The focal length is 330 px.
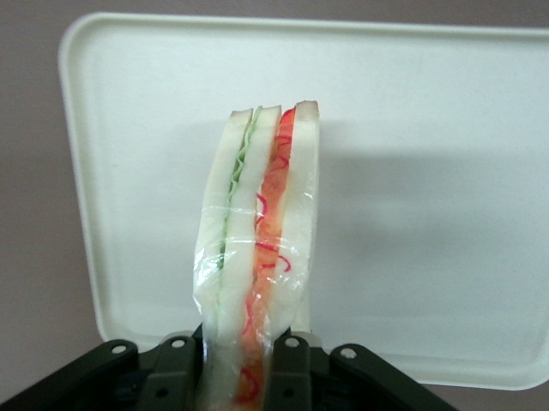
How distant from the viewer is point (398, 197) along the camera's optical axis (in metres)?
0.239

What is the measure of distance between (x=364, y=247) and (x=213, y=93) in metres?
0.156

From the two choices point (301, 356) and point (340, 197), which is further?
point (340, 197)

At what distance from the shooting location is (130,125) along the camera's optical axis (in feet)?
0.773

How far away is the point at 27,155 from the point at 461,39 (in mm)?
312

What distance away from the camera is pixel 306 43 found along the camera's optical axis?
0.212 m

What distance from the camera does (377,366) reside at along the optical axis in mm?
102

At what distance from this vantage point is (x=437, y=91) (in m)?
0.216

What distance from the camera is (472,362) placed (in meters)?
0.279

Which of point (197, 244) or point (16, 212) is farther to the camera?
point (16, 212)

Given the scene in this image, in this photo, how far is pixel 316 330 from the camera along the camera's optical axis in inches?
11.00

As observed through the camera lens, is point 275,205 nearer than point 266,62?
Yes

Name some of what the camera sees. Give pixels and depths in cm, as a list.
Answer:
- sandwich [257, 248]: 12.7 cm
- tray [429, 171]: 23.2 cm

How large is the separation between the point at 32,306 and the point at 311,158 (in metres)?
0.295

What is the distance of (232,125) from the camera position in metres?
0.165

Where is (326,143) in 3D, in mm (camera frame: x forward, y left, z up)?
(231, -34, 46)

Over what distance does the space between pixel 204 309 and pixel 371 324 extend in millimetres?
193

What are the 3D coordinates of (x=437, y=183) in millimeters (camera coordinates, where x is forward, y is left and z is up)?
(235, -114, 19)
